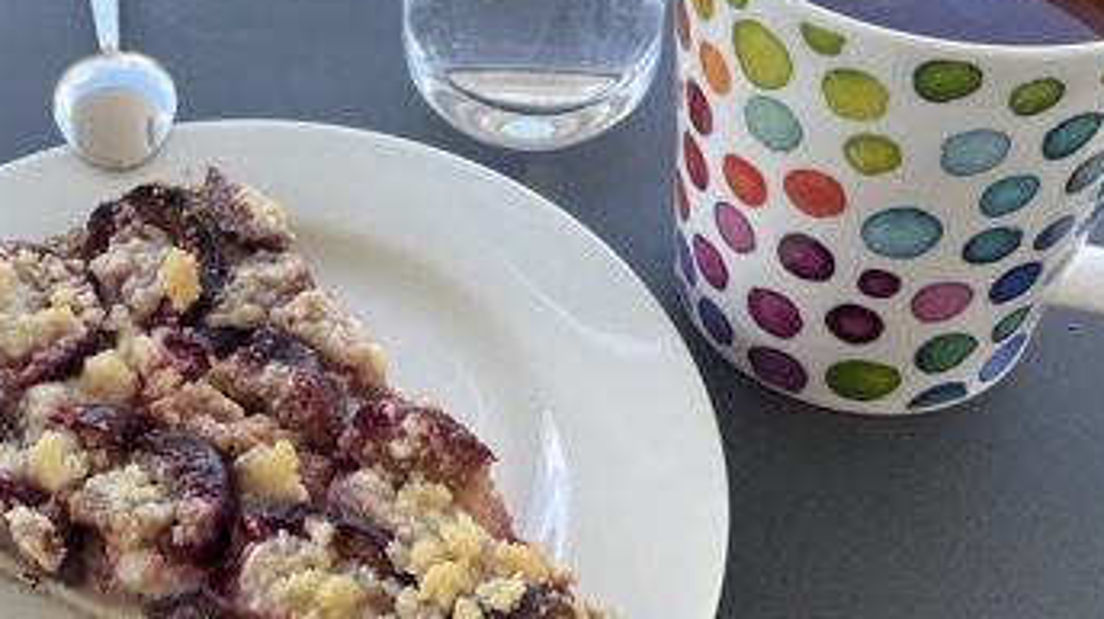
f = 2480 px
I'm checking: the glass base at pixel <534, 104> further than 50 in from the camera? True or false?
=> False.
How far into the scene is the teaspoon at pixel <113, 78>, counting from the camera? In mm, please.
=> Approx. 508 mm.
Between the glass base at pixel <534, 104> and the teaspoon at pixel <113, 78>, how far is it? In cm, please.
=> Approx. 8.7 cm.
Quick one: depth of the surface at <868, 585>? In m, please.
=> Approx. 0.432 m.
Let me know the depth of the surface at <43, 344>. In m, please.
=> Approx. 0.445 m.
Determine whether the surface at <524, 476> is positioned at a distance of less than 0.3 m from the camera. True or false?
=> False.
